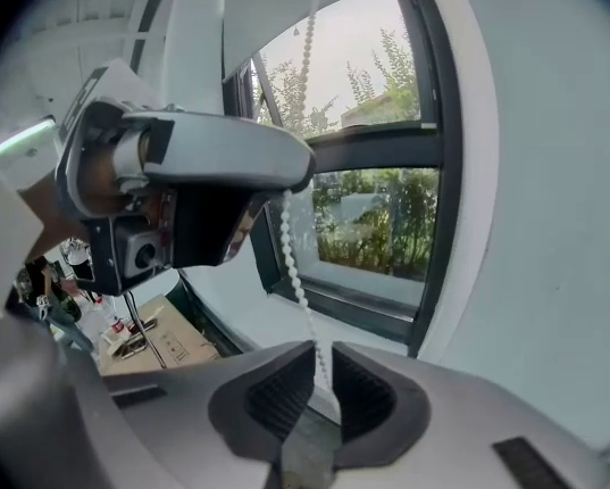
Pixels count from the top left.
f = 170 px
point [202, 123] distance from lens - 2 in.
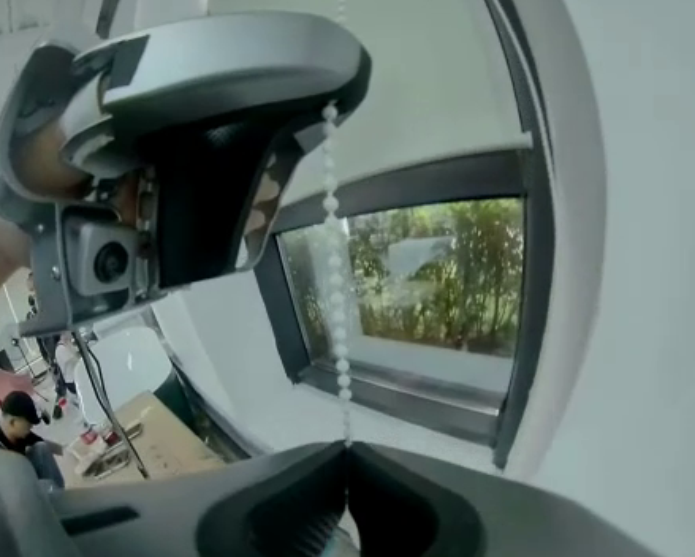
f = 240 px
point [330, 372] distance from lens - 34 in.
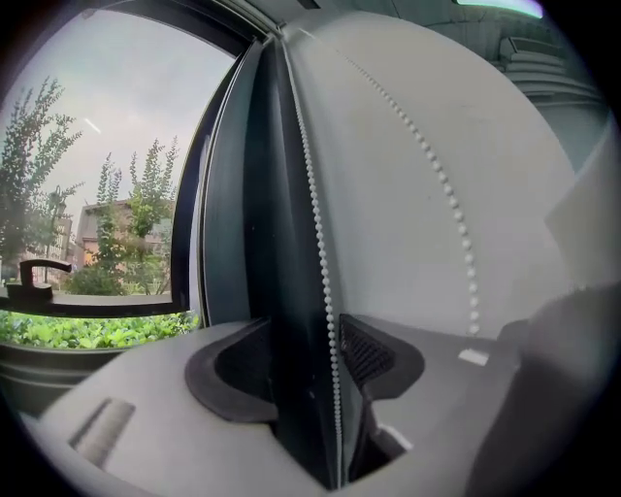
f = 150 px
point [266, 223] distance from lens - 4 in.
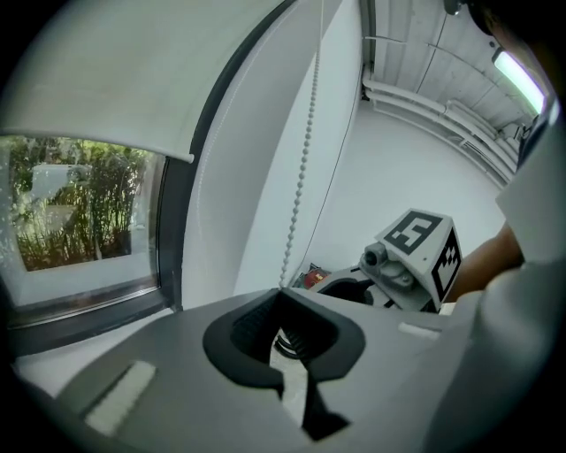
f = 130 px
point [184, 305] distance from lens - 17 in.
